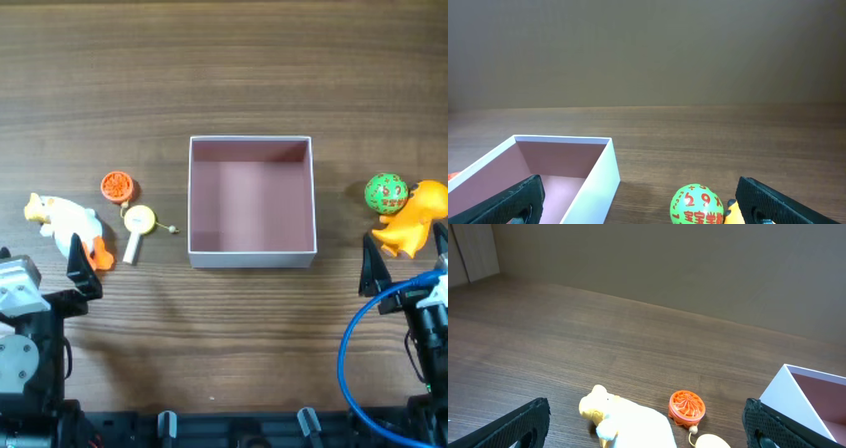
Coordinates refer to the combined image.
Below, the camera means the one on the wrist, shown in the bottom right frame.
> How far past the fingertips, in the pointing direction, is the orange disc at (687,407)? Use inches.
Approx. 5.6 inches.
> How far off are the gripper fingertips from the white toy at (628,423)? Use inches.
Approx. 4.7 inches.
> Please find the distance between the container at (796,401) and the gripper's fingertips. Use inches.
Approx. 9.8 inches.
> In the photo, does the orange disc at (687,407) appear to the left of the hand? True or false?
False.
